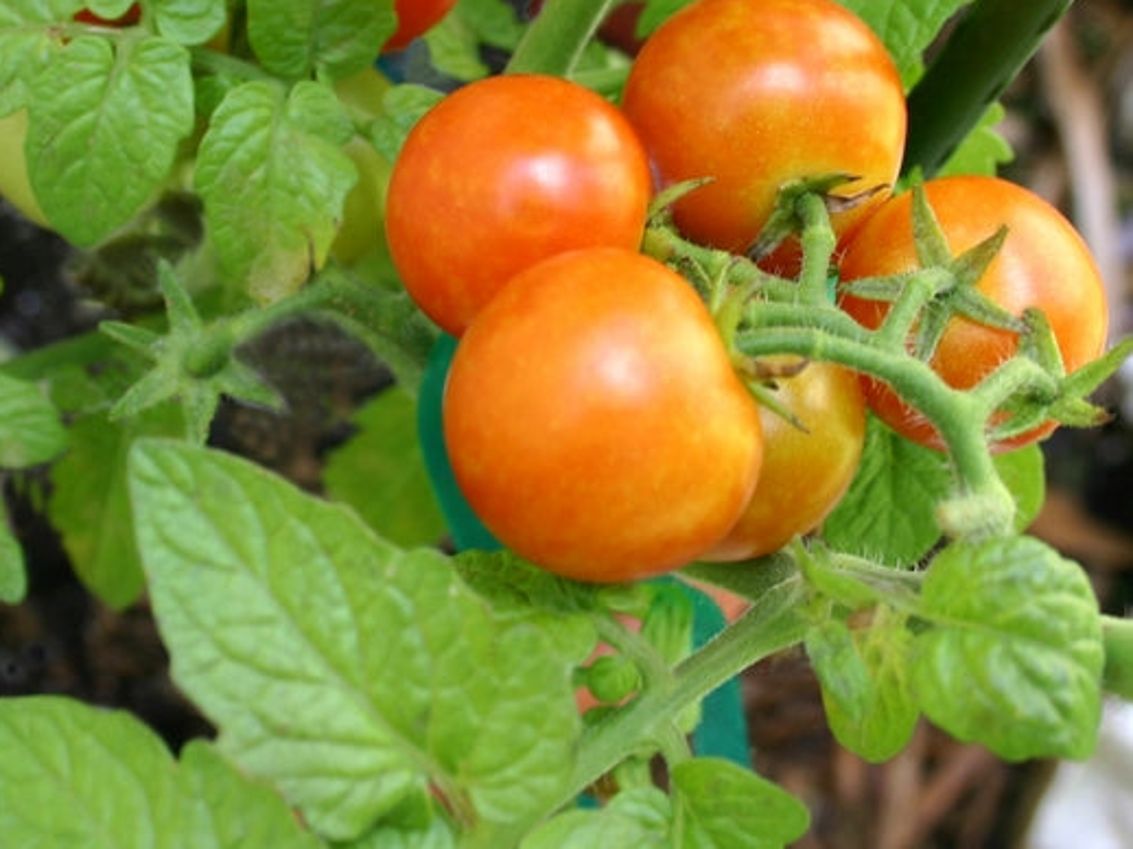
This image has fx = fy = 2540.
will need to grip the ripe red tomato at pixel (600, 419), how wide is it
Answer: 0.032 meters
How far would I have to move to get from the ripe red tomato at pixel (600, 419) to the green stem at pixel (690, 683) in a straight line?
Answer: 0.033 meters
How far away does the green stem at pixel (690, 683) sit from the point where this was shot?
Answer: 0.259 meters
